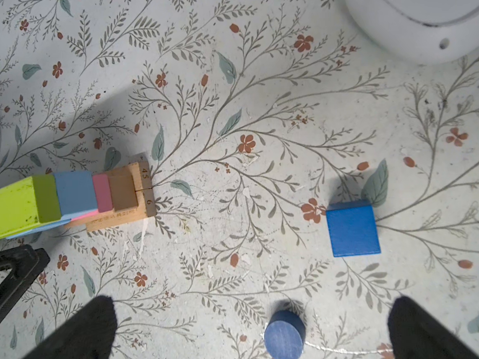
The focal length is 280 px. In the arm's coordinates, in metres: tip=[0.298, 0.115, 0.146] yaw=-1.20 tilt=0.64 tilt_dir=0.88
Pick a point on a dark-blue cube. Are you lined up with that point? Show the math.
Dark-blue cube: pixel (349, 217)
Going straight down, the gripper lands at: (310, 232)
Error right in the image ~ 0.030 m
Error up in the image ~ 0.016 m
Image right, in the arm's axes = (cos(yaw), sin(yaw)) = (cos(-1.20), sin(-1.20)) = (0.362, -0.932)
Image up, in the arm's axes = (-sin(yaw), cos(yaw)) = (0.932, 0.362)
Move = error right * image right + error up * image up = 0.030 * (0.362, -0.932) + 0.016 * (0.932, 0.362) = (0.026, -0.022) m
New position = tip + move = (0.298, 0.115) + (0.026, -0.022) = (0.324, 0.093) m
Distance to move = sqrt(0.026**2 + (-0.022)**2) = 0.034 m
Lined up (within 0.02 m)? 0.034 >= 0.02, so no
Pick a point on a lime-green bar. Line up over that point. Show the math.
Lime-green bar: pixel (16, 208)
Going straight down, the gripper lands at: (310, 232)
Error right in the image ~ -0.171 m
Error up in the image ~ 0.024 m
Image right, in the arm's axes = (cos(yaw), sin(yaw)) = (cos(-1.20), sin(-1.20)) = (0.362, -0.932)
Image up, in the arm's axes = (-sin(yaw), cos(yaw)) = (0.932, 0.362)
Move = error right * image right + error up * image up = -0.171 * (0.362, -0.932) + 0.024 * (0.932, 0.362) = (-0.040, 0.168) m
New position = tip + move = (0.298, 0.115) + (-0.040, 0.168) = (0.258, 0.283) m
Distance to move = sqrt((-0.040)**2 + 0.168**2) = 0.173 m
Already lined up (within 0.02 m)? 0.173 >= 0.02, so no
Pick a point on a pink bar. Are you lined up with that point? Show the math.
Pink bar: pixel (100, 178)
Going straight down, the gripper lands at: (310, 232)
Error right in the image ~ -0.159 m
Error up in the image ~ 0.040 m
Image right, in the arm's axes = (cos(yaw), sin(yaw)) = (cos(-1.20), sin(-1.20)) = (0.362, -0.932)
Image up, in the arm's axes = (-sin(yaw), cos(yaw)) = (0.932, 0.362)
Move = error right * image right + error up * image up = -0.159 * (0.362, -0.932) + 0.040 * (0.932, 0.362) = (-0.020, 0.163) m
New position = tip + move = (0.298, 0.115) + (-0.020, 0.163) = (0.278, 0.278) m
Distance to move = sqrt((-0.020)**2 + 0.163**2) = 0.164 m
Lined up (within 0.02 m)? 0.164 >= 0.02, so no
